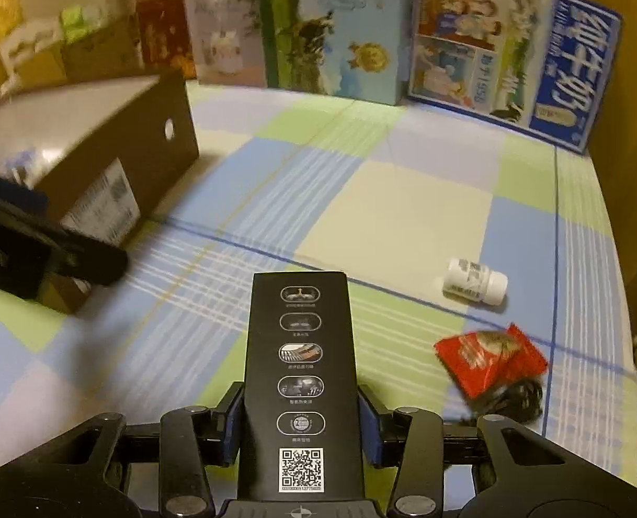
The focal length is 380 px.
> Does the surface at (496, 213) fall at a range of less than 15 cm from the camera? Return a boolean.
false
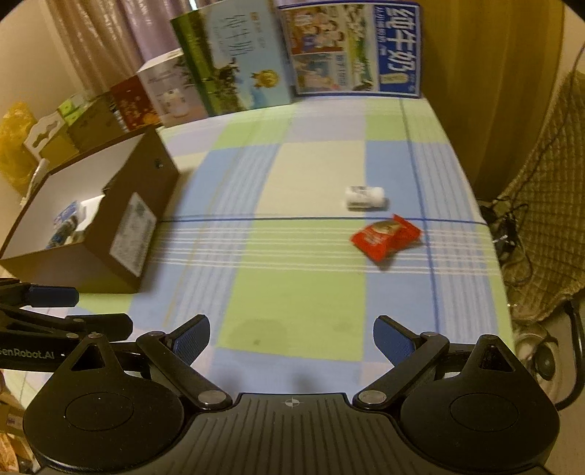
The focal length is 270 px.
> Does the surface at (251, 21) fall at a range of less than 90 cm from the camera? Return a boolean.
true
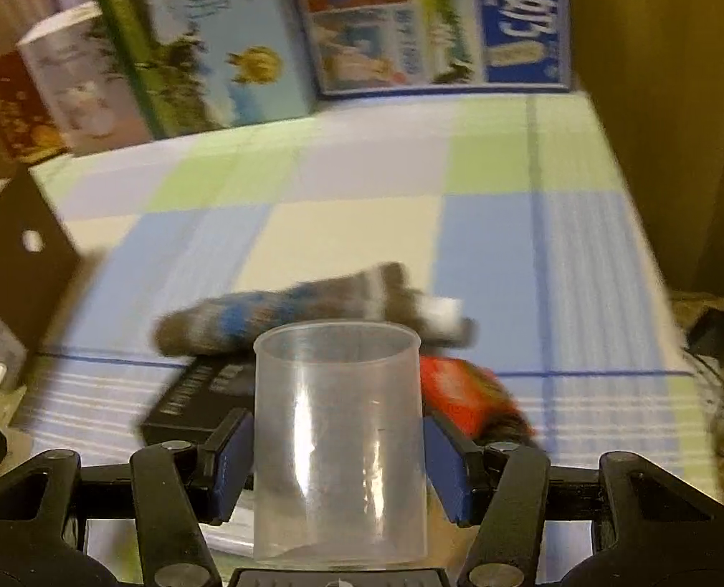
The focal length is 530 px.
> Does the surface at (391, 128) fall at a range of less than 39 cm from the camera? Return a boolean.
false
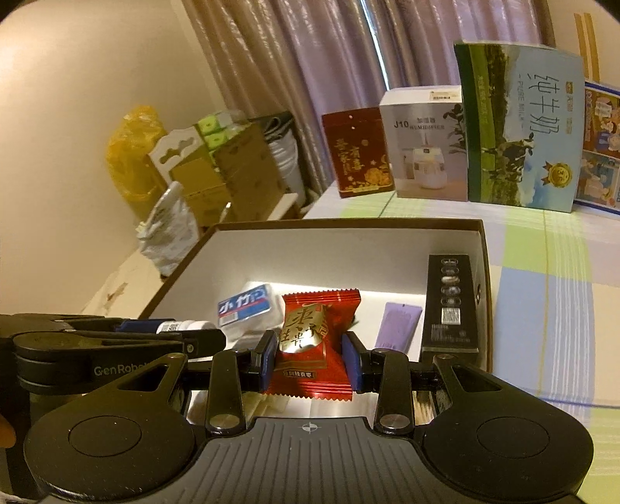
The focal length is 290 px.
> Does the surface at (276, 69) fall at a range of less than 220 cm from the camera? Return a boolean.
true
